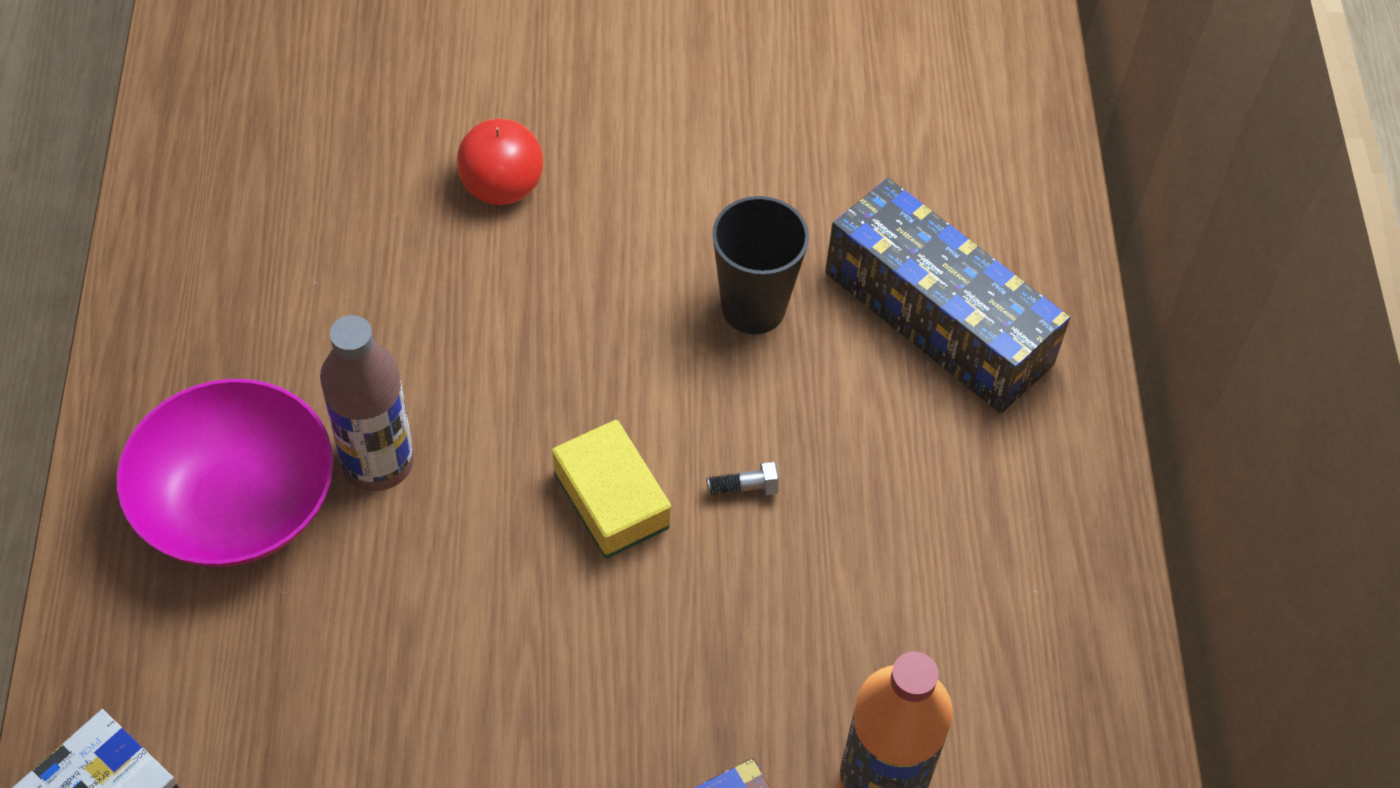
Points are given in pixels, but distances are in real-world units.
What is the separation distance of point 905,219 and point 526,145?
0.33 meters

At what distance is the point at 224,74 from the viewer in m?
1.79

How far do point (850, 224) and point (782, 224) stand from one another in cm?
5.9

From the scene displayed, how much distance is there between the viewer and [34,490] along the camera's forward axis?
2.27 metres

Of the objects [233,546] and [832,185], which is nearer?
[233,546]

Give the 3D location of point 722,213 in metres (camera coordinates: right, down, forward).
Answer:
(0.018, -0.146, 1.594)

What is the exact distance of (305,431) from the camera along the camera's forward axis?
1.56m

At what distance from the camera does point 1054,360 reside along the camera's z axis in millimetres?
1640

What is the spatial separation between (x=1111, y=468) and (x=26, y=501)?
129.3 centimetres

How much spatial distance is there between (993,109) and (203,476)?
2.533 feet

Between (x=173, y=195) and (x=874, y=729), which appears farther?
(x=173, y=195)

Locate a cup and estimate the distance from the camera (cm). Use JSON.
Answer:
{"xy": [758, 247], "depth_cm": 164.8}

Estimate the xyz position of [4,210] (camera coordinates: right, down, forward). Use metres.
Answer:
(-0.875, -0.231, 2.485)

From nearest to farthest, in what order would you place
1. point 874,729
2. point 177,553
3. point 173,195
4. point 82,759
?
point 874,729
point 82,759
point 177,553
point 173,195

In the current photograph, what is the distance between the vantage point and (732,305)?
1.63m

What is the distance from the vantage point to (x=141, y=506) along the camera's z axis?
1.52 m

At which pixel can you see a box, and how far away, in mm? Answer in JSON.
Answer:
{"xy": [945, 294], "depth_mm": 1597}

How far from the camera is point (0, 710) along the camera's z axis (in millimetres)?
2130

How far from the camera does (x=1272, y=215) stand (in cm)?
136.8
